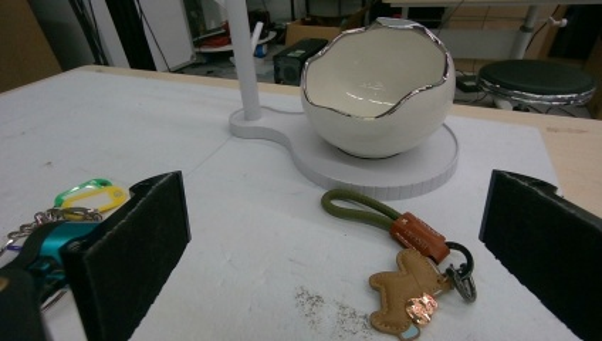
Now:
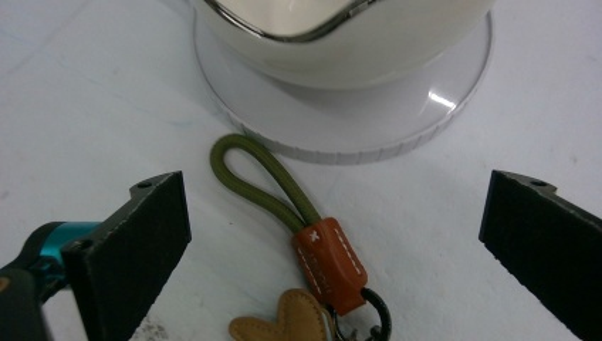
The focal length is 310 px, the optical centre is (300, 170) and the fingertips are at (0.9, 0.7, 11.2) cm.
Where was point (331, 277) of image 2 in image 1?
[424, 238]
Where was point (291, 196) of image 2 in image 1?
[379, 209]
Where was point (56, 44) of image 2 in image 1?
[203, 167]
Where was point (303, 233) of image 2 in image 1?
[396, 222]
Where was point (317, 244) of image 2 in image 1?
[408, 223]
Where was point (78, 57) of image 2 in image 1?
[219, 171]
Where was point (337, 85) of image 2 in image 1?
[388, 150]
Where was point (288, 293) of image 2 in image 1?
[401, 252]
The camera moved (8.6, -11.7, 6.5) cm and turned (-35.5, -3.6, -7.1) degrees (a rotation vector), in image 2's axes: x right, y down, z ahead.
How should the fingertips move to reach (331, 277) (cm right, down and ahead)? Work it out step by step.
Same point in image 1: (424, 238)
Lens distortion: small
Corrected for the turn = (424, 238) rotated by (35.5, 3.6, 7.1) degrees = (457, 55)
Disparity in y = 55 - 277 = -222 px
Pixels from centre = 55 - 170 = -115 px
Depth = (focal length · move down - pixels from centre · move ahead) / disparity = (310 · (-11.7) - (-115) · 6.5) / (-222) = (-3627 - (-747.5)) / (-222) = -2879.5 / (-222) = 13.0 cm
Right of the camera = (x - centre x) · depth / focal length = (331 - 300) · 13.0 / 310 = 1.3 cm
Down from the camera = (y - centre y) · depth / focal length = (277 - 170) · 13.0 / 310 = 4.5 cm
From the fingertips = (right, down, depth) - fingertips = (1.3, 4.5, 13.0) - (0.9, 0.7, 11.2) = (0.4, 3.8, 1.8) cm
Is that point where the fingertips would close? no
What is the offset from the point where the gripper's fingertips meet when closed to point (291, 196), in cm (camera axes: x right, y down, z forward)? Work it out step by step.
Same point in image 1: (379, 209)
Lens distortion: small
Corrected for the turn = (379, 209) rotated by (35.5, 3.6, 7.1) degrees = (418, 15)
Disparity in y = 15 - 196 = -181 px
Pixels from centre = 15 - 170 = -155 px
Depth = (focal length · move down - pixels from centre · move ahead) / disparity = (310 · (-11.7) - (-155) · 6.5) / (-181) = (-3627 - (-1007.5)) / (-181) = -2619.5 / (-181) = 14.5 cm
Right of the camera = (x - centre x) · depth / focal length = (291 - 300) · 14.5 / 310 = -0.4 cm
Down from the camera = (y - centre y) · depth / focal length = (196 - 170) · 14.5 / 310 = 1.2 cm
From the fingertips = (right, down, depth) - fingertips = (-0.4, 1.2, 14.5) - (0.9, 0.7, 11.2) = (-1.3, 0.5, 3.3) cm
Is that point where the fingertips would close? no
